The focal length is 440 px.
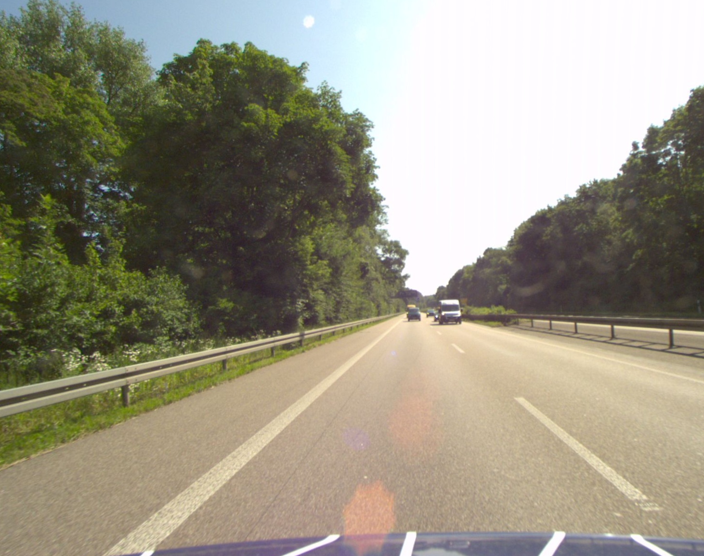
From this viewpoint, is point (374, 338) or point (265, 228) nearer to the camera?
point (265, 228)

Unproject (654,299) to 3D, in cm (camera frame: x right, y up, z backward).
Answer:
(3096, -213, -4078)

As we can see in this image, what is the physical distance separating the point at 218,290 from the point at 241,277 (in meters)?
3.82

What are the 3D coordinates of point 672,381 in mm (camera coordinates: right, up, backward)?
(6525, -2077, -7931)

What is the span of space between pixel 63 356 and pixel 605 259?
54831 millimetres

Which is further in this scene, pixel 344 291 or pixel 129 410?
pixel 344 291

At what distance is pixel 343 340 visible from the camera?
980 inches

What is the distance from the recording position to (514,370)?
34.6 ft

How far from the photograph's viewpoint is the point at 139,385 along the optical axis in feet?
26.7

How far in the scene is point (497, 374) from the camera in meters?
10.2

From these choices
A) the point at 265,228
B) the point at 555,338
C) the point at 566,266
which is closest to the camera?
the point at 555,338

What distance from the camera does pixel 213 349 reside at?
13.5m

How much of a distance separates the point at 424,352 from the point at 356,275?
2574cm

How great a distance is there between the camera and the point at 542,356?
1308 centimetres

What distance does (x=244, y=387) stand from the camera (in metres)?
10.3

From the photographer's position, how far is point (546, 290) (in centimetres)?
7319

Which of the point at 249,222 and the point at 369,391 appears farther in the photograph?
the point at 249,222

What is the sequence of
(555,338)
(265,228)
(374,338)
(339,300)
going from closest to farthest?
1. (555,338)
2. (265,228)
3. (374,338)
4. (339,300)

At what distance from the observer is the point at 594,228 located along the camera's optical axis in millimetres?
55271

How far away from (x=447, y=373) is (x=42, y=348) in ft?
27.7

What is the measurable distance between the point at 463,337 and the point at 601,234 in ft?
122

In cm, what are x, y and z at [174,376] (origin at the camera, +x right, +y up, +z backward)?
(-349, -202, -930)

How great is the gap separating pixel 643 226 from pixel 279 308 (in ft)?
111
